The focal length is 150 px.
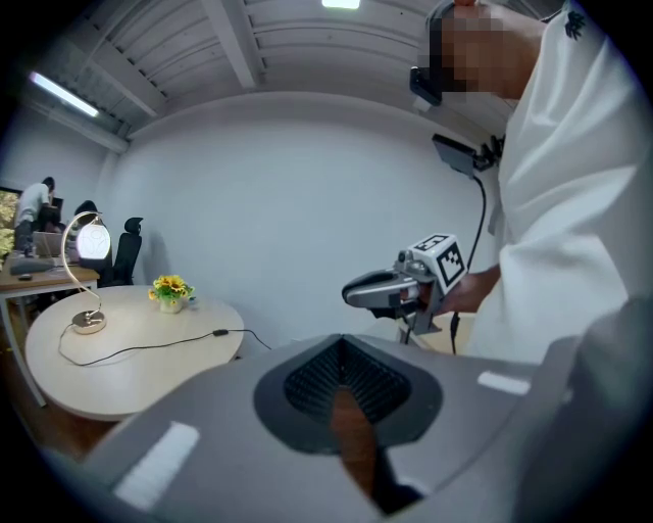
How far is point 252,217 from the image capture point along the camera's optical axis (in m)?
1.167

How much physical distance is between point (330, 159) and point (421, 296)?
4.339ft

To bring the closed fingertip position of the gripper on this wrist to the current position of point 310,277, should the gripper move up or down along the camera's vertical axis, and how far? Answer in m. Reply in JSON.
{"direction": "down", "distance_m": 0.084}

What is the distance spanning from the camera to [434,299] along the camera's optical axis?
200 mm

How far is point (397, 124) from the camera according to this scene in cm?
113.6

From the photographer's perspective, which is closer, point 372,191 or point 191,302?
point 191,302

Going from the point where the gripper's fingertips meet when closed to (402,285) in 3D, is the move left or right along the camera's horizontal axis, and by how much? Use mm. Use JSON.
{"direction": "right", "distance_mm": 97}

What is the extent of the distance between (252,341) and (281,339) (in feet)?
0.904

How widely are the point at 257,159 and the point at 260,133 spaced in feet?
1.029

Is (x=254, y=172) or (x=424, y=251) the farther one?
(x=254, y=172)

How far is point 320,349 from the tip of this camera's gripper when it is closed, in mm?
27

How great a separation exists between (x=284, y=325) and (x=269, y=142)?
5.321 feet

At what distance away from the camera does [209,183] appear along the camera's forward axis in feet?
3.770

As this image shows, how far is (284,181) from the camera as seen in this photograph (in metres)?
1.168

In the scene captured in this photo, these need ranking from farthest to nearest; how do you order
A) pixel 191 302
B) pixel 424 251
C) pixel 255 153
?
pixel 255 153
pixel 191 302
pixel 424 251

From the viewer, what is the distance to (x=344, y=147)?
1.163 m

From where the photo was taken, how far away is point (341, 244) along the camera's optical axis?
3.904ft

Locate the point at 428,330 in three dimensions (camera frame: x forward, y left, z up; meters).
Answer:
(0.230, -0.176, -0.125)

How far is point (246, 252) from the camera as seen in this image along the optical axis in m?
1.171

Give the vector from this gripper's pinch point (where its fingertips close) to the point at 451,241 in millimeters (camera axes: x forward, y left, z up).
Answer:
(76, -169, 80)

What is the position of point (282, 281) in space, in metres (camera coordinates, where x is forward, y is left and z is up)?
(1.185, 0.366, -0.172)

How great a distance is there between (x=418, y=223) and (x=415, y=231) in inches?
3.11

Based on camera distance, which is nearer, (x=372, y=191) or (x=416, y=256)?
(x=416, y=256)

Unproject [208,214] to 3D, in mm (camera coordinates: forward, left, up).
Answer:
(1156, 1079, 413)

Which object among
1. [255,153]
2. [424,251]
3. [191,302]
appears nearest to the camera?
[424,251]

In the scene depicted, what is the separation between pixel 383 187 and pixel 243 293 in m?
1.466

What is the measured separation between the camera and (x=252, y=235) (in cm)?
117.0
